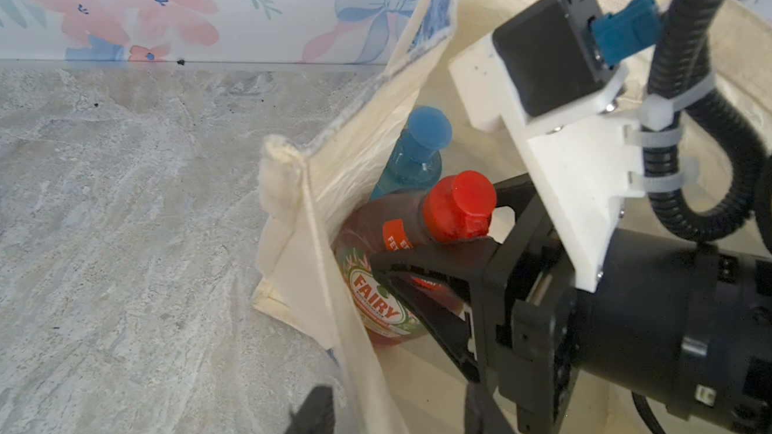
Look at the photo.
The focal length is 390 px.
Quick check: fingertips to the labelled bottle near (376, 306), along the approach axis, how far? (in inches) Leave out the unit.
5.7
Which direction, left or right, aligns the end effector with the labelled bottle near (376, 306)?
left
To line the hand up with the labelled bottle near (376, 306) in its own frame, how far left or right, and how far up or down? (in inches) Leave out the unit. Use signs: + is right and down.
-0.7, 4.4
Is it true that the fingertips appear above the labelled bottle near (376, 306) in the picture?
no
